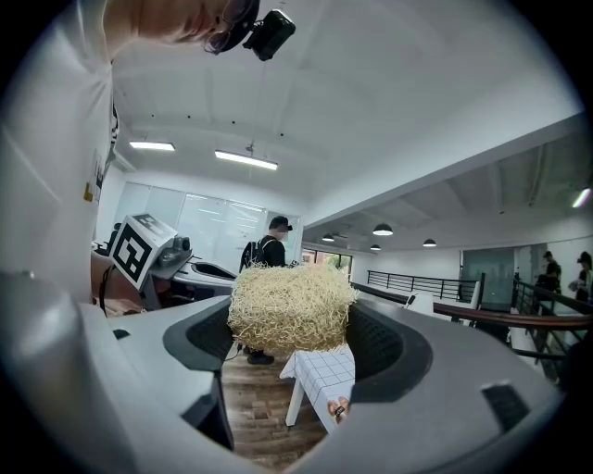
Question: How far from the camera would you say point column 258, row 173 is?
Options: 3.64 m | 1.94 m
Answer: 3.64 m

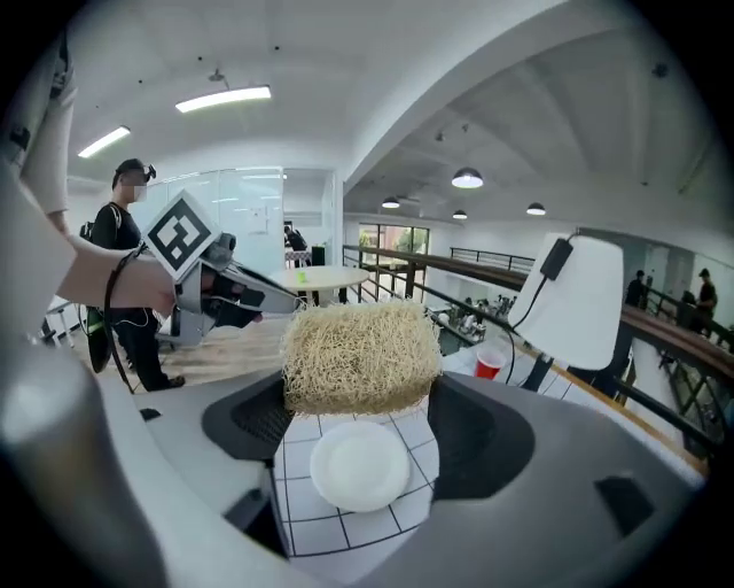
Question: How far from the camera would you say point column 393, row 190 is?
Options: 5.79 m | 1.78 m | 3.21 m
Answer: 5.79 m

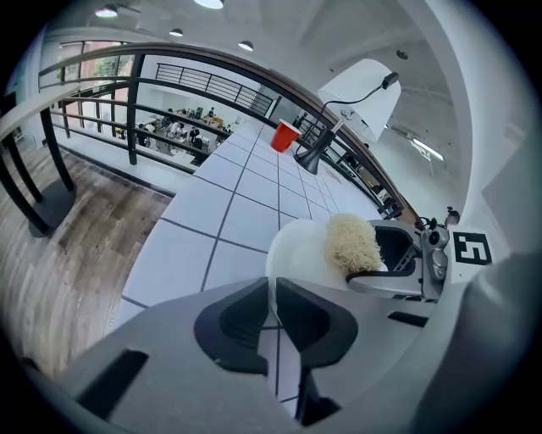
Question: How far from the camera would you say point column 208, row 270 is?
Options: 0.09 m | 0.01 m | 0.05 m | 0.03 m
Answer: 0.09 m

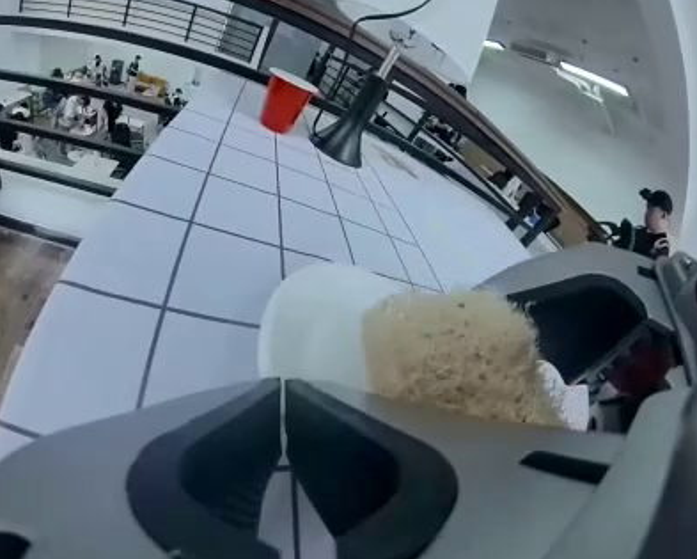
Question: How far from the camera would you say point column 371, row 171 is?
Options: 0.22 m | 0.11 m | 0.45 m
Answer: 0.45 m

